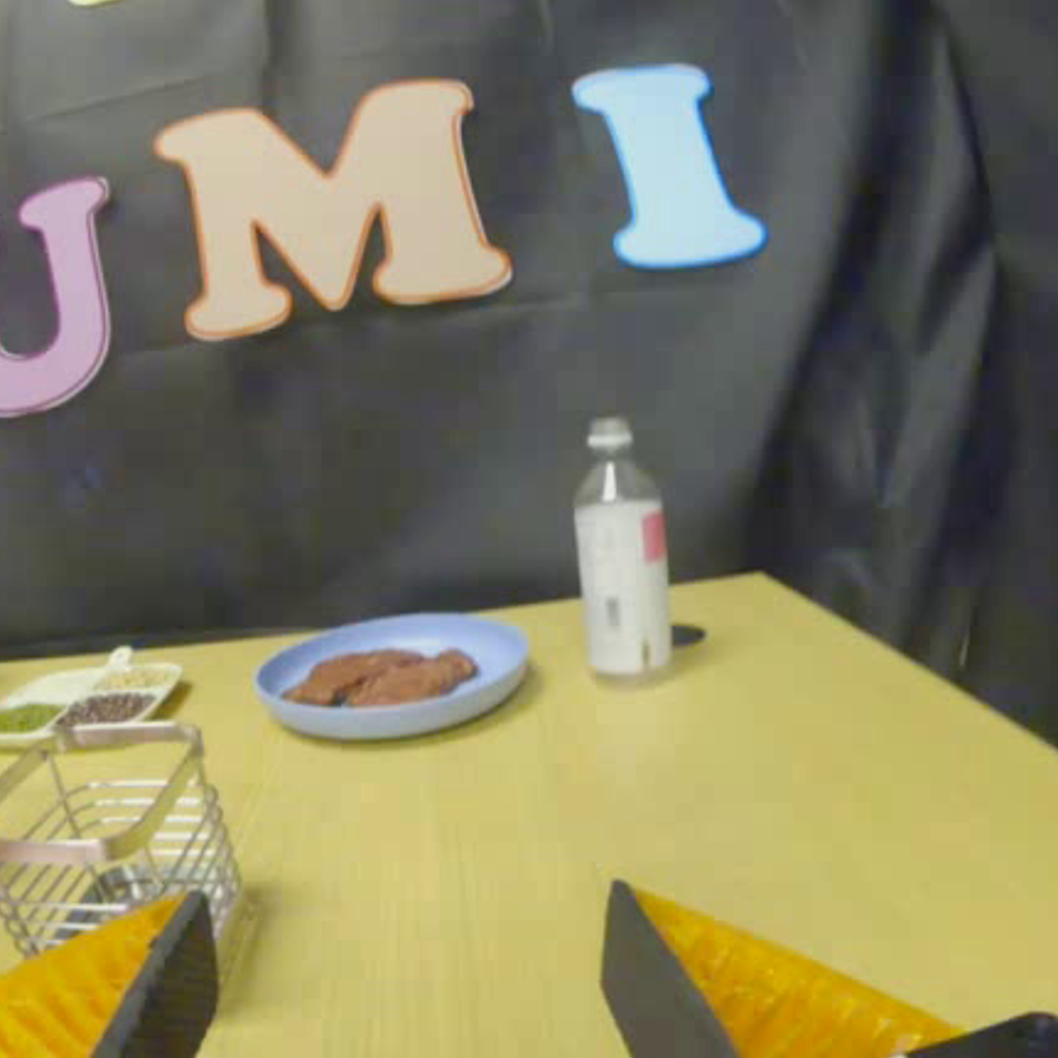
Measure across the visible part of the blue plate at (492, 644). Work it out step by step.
Actual size ≈ 19.8 cm
Opposite edges: (256, 689), (525, 666)
Size in pixels = √((525 − 256)² + (689 − 666)²) = 270 px
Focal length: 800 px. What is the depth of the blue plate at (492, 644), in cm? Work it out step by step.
Depth = focal length × actual size ÷ size in pixels = 800 × 19.8 ÷ 270 = 58.7 cm
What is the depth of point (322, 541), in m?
0.906
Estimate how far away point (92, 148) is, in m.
0.775
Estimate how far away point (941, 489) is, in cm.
75.2
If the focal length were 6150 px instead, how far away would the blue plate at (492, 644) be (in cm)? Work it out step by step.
Depth = focal length × actual size ÷ size in pixels = 6150 × 19.8 ÷ 270 = 451.0 cm
